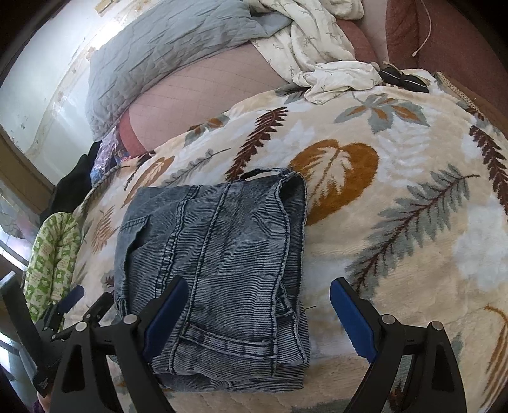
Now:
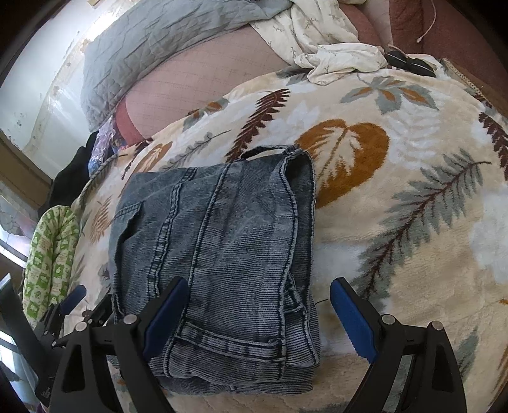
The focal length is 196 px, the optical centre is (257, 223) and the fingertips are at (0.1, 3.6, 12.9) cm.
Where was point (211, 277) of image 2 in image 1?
[213, 286]
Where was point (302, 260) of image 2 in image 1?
[293, 272]
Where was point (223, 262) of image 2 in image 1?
[223, 273]
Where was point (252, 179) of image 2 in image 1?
[250, 198]
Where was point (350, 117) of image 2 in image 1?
[343, 137]
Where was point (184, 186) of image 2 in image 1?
[188, 203]
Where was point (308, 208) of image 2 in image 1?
[299, 226]
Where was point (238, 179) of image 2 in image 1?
[237, 198]
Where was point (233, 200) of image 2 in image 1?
[233, 218]
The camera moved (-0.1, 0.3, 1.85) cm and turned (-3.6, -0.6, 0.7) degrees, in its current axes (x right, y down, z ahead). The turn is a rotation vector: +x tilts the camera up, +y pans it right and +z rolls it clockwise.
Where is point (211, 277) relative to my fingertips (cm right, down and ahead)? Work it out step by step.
In image 1: (213, 286)
Lens distortion: small
Corrected for the turn = (213, 286) rotated by (3.6, 0.6, -0.7) degrees = (217, 273)
Disparity in x = 217 − 211 = 6 px, too small to triangulate
Depth ≈ 12.0 cm
Right of the camera ≈ -2.9 cm
Down from the camera ≈ 3.5 cm
Offset = (right, down, depth) − fingertips = (-2.9, 3.5, 12.0) − (0.1, 3.6, 12.9) = (-3.0, -0.1, -0.9) cm
Between the fingers? maybe
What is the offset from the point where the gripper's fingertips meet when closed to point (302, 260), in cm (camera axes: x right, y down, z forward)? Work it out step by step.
In image 1: (293, 272)
Lens distortion: small
Corrected for the turn = (293, 272) rotated by (3.6, 0.6, -0.7) degrees = (295, 259)
Disparity in x = 295 − 302 = -7 px, too small to triangulate
Depth ≈ 12.0 cm
Right of the camera = (x − centre x) × depth / focal length = (302 − 257) × 12.0 / 196 = 2.8 cm
Down from the camera = (y − centre y) × depth / focal length = (260 − 223) × 12.0 / 196 = 2.3 cm
Offset = (right, down, depth) − fingertips = (2.8, 2.3, 12.0) − (0.1, 3.6, 12.9) = (2.7, -1.3, -0.9) cm
Between the fingers? maybe
